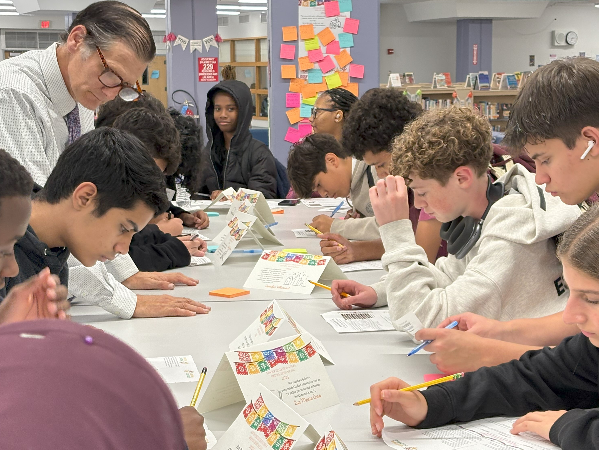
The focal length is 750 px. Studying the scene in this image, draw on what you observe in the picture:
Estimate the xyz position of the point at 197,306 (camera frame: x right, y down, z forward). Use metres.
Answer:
(-0.32, 0.25, 2.33)

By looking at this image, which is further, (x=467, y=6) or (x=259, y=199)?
(x=467, y=6)

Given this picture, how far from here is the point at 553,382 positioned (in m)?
1.48

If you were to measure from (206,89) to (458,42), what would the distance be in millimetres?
8320

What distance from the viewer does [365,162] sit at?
3.42 meters

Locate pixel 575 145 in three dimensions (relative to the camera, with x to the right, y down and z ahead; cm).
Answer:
(66, -19, 177)

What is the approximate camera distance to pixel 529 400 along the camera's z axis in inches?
57.7

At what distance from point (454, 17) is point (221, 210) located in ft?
44.6

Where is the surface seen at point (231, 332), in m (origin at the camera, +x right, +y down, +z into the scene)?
(-0.19, 0.30, 2.11)

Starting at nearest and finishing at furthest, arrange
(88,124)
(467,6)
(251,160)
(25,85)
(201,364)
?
1. (201,364)
2. (25,85)
3. (88,124)
4. (251,160)
5. (467,6)

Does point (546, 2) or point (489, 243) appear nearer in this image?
point (489, 243)

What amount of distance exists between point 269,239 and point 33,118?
1327 millimetres

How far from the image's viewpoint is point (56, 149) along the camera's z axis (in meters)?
2.59

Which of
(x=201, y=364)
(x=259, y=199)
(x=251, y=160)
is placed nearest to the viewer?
(x=201, y=364)

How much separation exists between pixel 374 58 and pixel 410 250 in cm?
340

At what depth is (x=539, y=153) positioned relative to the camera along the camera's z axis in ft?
5.98

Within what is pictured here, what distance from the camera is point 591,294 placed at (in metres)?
1.25

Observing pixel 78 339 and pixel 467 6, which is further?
pixel 467 6

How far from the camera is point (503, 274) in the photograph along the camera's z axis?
74.4 inches

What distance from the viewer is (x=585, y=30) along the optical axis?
1895 cm

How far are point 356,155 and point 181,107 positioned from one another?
7185 millimetres

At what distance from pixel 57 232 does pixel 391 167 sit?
942 mm

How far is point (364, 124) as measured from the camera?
2.91 m
